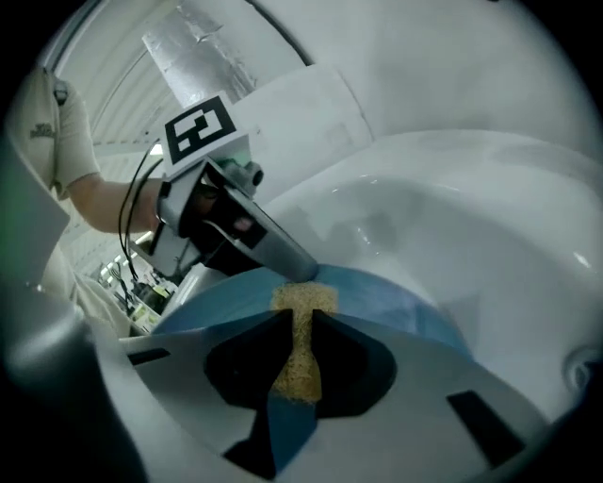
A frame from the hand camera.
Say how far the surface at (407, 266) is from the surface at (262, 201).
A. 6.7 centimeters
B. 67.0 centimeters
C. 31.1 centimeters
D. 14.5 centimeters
C
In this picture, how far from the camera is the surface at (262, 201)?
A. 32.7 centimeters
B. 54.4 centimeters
A
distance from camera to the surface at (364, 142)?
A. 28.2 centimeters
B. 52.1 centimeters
A
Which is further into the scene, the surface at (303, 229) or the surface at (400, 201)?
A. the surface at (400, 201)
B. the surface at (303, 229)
B
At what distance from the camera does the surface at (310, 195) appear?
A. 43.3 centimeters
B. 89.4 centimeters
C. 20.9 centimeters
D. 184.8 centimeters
C
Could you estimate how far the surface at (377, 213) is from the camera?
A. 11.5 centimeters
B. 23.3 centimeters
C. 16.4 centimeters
C
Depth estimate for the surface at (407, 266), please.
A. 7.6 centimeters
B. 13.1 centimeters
B
